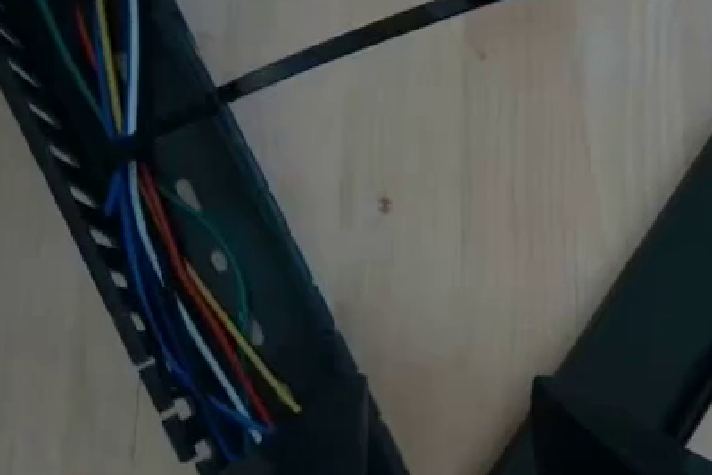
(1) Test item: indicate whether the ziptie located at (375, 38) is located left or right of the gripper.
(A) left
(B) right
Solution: (A)
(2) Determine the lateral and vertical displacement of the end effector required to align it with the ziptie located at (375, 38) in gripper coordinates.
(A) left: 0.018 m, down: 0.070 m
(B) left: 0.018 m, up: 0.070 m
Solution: (B)
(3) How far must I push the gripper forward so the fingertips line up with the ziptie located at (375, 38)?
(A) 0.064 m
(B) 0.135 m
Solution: (B)
